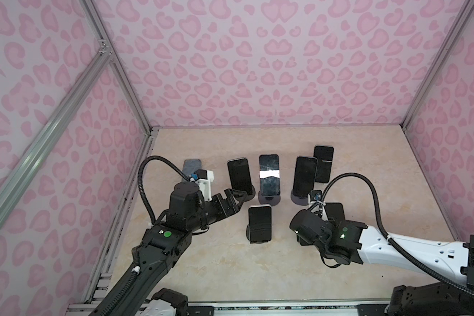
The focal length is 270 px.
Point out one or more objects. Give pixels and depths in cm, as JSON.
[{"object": "blue-edged black phone", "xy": [304, 180], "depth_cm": 91.6}, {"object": "black front phone stand", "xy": [252, 241], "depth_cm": 86.0}, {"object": "purple-edged phone with glare", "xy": [269, 172], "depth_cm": 94.2}, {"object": "phone on left rear stand", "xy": [239, 171], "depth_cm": 91.3}]
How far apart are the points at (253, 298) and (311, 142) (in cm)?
65.3
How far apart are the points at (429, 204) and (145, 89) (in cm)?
117.6
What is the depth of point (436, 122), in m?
1.075
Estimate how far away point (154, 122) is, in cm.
124.5
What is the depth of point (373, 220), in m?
0.941
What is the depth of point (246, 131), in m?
1.218
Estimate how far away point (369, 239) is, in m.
0.543
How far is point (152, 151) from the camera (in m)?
1.151
